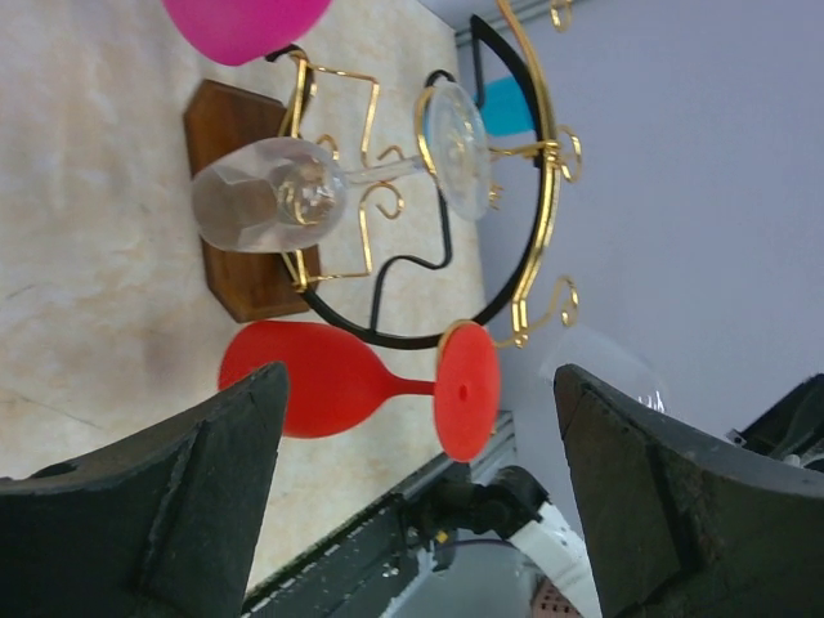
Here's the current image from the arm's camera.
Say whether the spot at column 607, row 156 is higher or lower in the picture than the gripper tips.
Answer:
In the picture, the spot at column 607, row 156 appears higher than the gripper tips.
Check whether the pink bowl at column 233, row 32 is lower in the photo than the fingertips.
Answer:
No.
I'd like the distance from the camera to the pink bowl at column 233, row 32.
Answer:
30.5 cm, roughly.
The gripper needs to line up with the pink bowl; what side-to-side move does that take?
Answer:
Estimate: 11.7 cm to the left.
